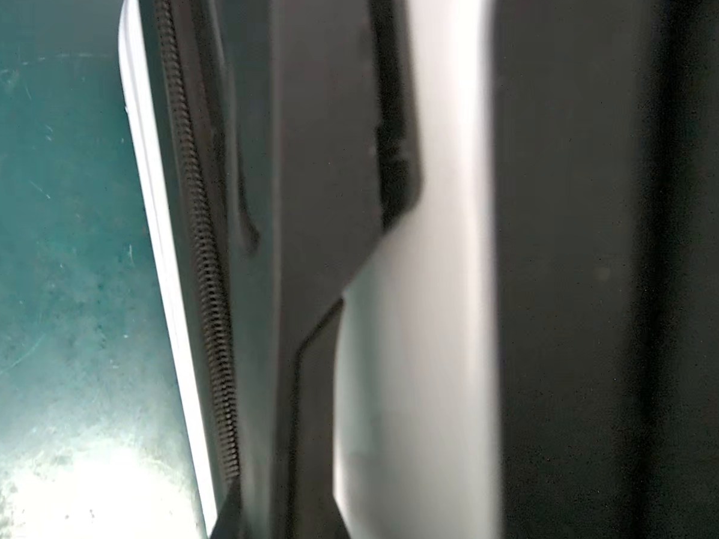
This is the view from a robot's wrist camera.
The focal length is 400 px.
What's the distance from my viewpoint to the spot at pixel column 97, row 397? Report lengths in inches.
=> The depth is 8.0 in.
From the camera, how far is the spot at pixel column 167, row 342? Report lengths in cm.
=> Looks like 22.4 cm.
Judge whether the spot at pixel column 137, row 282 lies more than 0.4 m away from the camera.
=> no
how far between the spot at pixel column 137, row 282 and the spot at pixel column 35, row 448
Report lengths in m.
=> 0.099 m or so.
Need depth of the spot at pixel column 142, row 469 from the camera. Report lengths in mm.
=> Looks like 219 mm.
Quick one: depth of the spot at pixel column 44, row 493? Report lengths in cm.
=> I'd estimate 18.9 cm.
